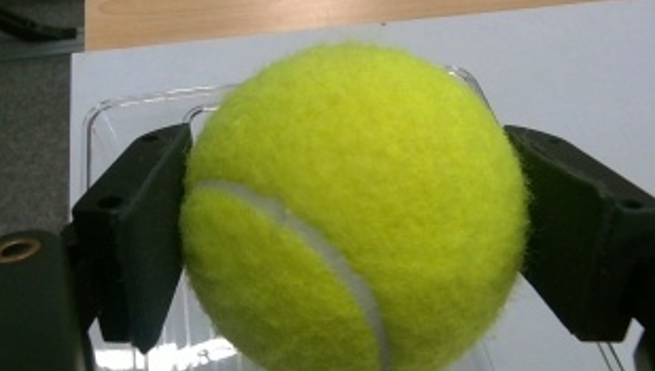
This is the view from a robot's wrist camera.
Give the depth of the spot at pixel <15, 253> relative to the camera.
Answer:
0.073 m.
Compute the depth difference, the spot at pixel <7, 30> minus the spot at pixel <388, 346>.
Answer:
1.033 m.
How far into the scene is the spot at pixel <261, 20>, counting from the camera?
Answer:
0.344 m.
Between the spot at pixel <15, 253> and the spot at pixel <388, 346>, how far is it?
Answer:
0.065 m.
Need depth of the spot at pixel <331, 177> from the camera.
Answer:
0.076 m.
